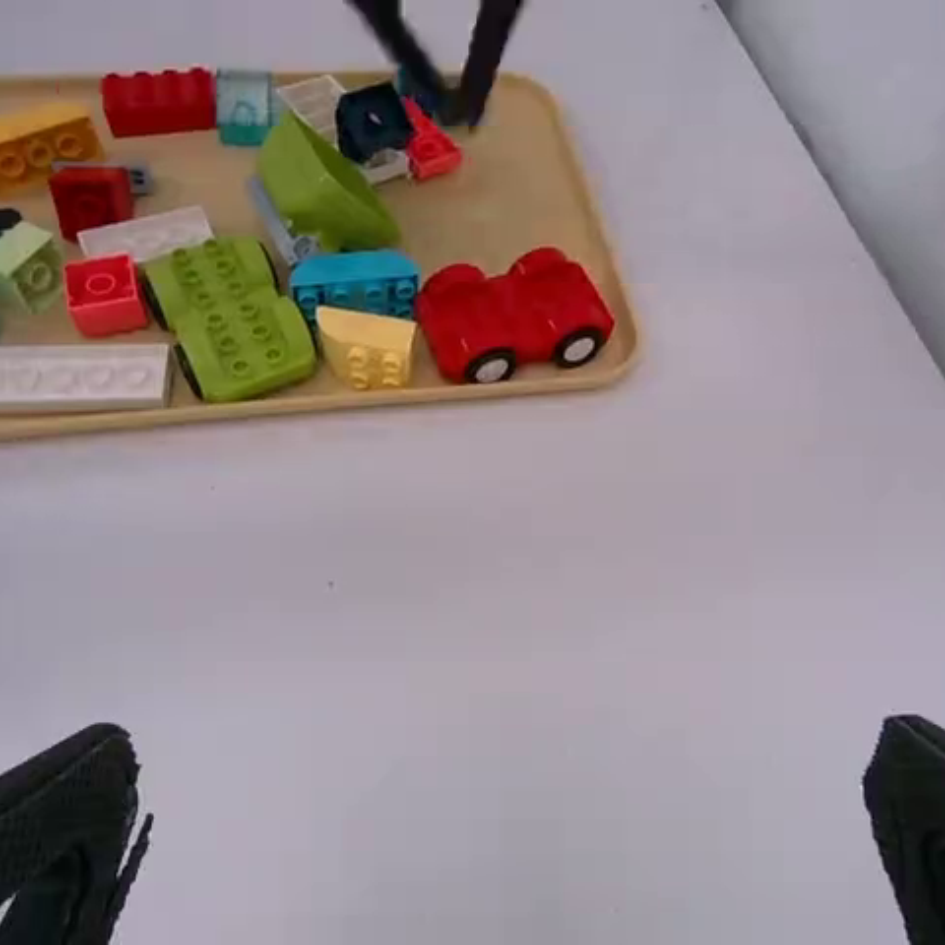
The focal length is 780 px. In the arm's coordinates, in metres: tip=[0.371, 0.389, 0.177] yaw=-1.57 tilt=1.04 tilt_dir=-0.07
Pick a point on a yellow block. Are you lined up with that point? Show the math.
Yellow block: pixel (367, 345)
Where the gripper would land, going straight down: (437, 912)
Error right in the image: about -0.044 m
Error up in the image: about 0.227 m
Image right, in the arm's axes = (cos(yaw), sin(yaw)) = (cos(-1.57), sin(-1.57)) = (0.001, -1.000)
Image up, in the arm's axes = (-sin(yaw), cos(yaw)) = (1.000, 0.001)
Move = error right * image right + error up * image up = -0.044 * (0.001, -1.000) + 0.227 * (1.000, 0.001) = (0.227, 0.044) m
New position = tip + move = (0.371, 0.389) + (0.227, 0.044) = (0.598, 0.433) m
Length of the move = sqrt(0.227^2 + 0.044^2) = 0.231 m
Lined up (within 0.02 m)? 0.231 >= 0.02, so no
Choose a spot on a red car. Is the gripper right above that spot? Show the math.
Red car: pixel (532, 314)
Where the gripper would land, going straight down: (437, 912)
Error right in the image: about 0.034 m
Error up in the image: about 0.260 m
Image right, in the arm's axes = (cos(yaw), sin(yaw)) = (cos(-1.57), sin(-1.57)) = (0.001, -1.000)
Image up, in the arm's axes = (-sin(yaw), cos(yaw)) = (1.000, 0.001)
Move = error right * image right + error up * image up = 0.034 * (0.001, -1.000) + 0.260 * (1.000, 0.001) = (0.260, -0.034) m
New position = tip + move = (0.371, 0.389) + (0.260, -0.034) = (0.631, 0.355) m
Length of the move = sqrt(0.260^2 + (-0.034)^2) = 0.262 m
Lined up (within 0.02 m)? 0.262 >= 0.02, so no
